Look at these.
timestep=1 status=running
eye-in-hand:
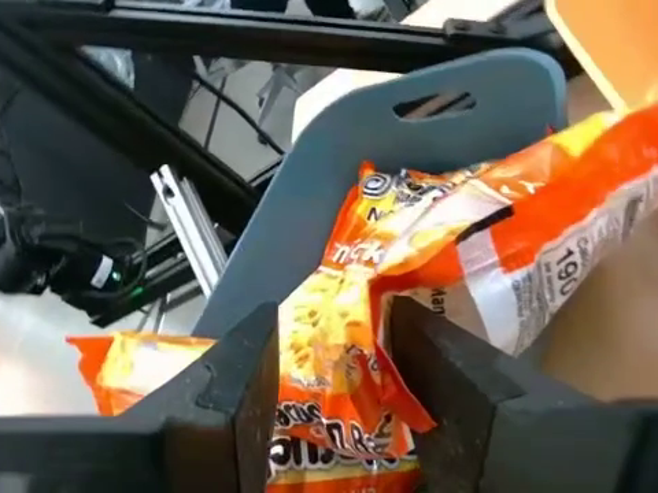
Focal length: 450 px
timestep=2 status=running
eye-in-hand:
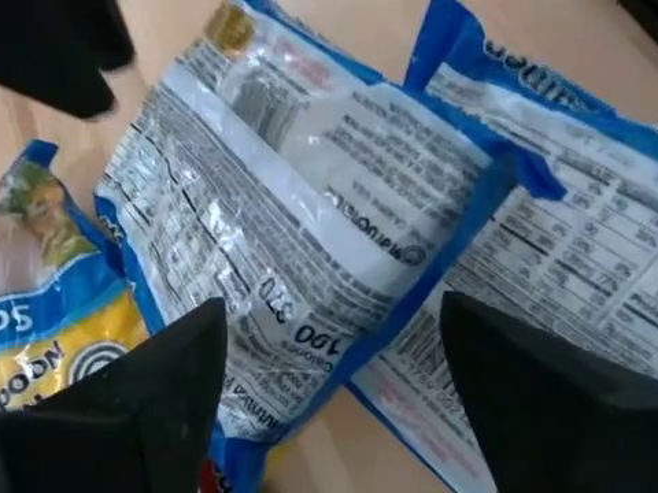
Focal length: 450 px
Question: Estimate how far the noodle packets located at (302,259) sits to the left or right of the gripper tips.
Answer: 0.008 m to the left

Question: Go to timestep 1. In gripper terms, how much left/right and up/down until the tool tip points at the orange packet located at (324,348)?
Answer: 0.002 m to the left, 0.003 m down

